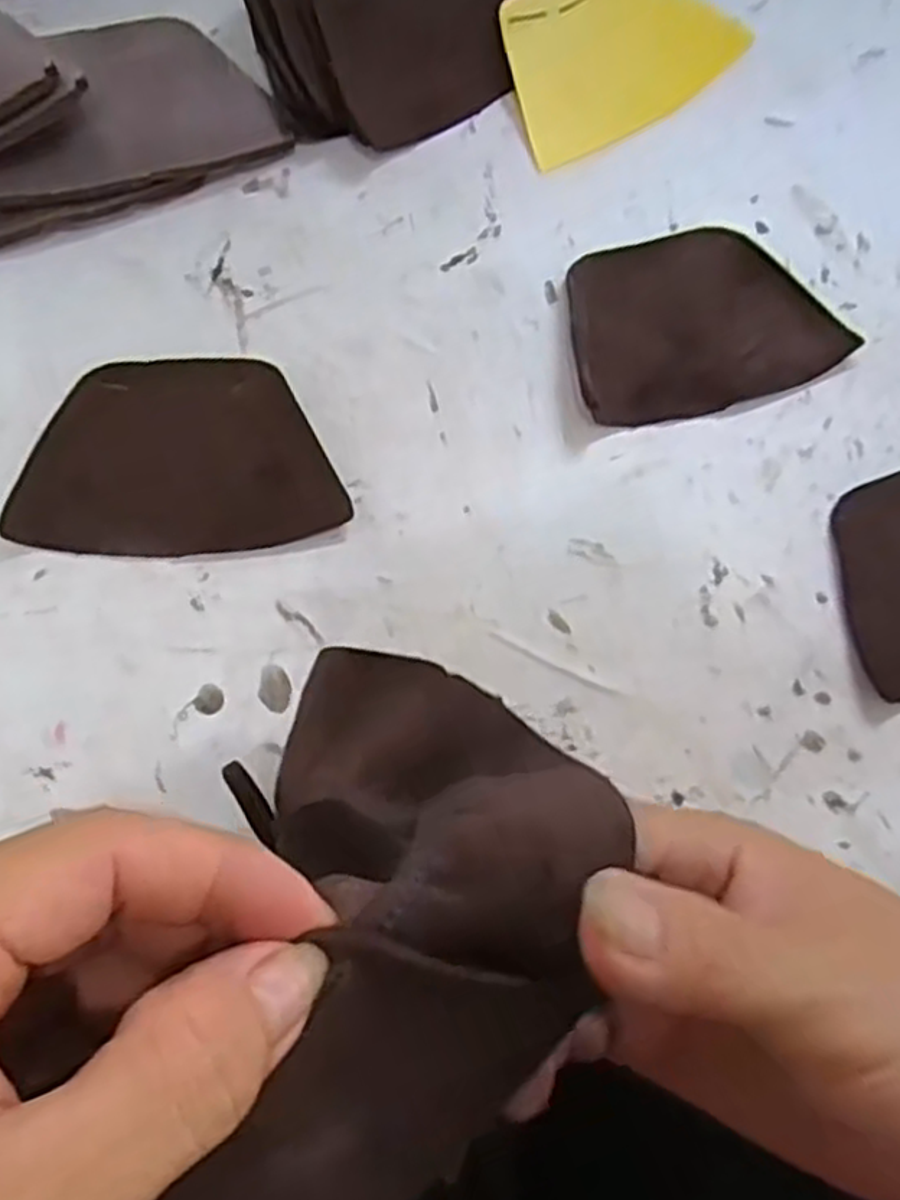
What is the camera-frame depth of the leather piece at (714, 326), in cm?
34.5
